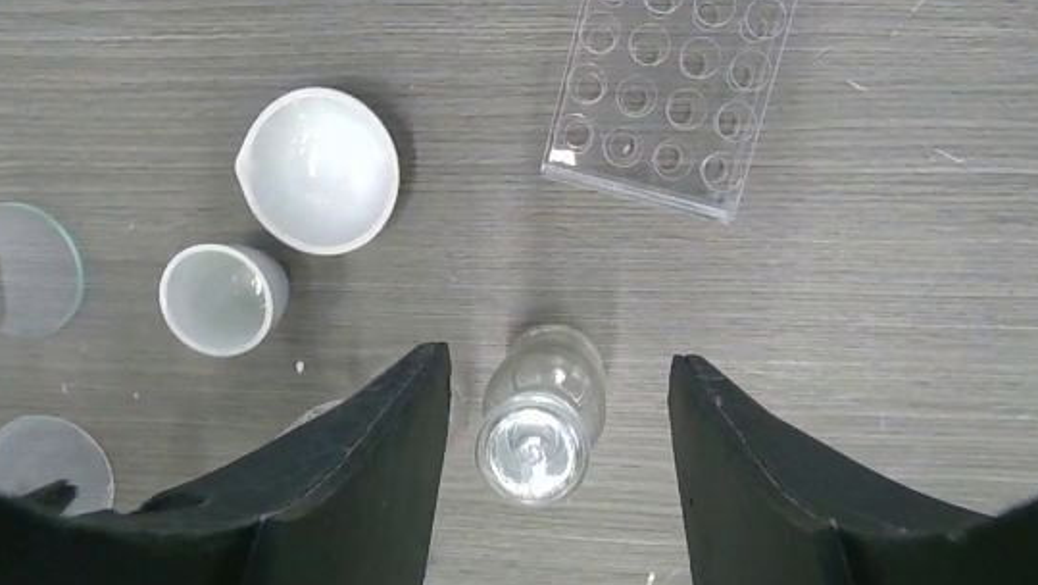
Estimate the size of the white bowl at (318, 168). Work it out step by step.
Actual size ≈ 6.5 cm
Edges: (247, 134), (393, 208)
Apparent size = sqrt((393 - 247)^2 + (208 - 134)^2) = 164 px
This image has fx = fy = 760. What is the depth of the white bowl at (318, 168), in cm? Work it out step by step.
Depth = focal length * actual size / apparent size = 760 * 6.5 / 164 = 30.1 cm
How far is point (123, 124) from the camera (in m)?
0.322
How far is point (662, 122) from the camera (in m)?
0.297
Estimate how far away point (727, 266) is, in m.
0.317
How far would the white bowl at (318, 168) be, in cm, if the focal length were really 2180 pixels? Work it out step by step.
Depth = focal length * actual size / apparent size = 2180 * 6.5 / 164 = 86.4 cm
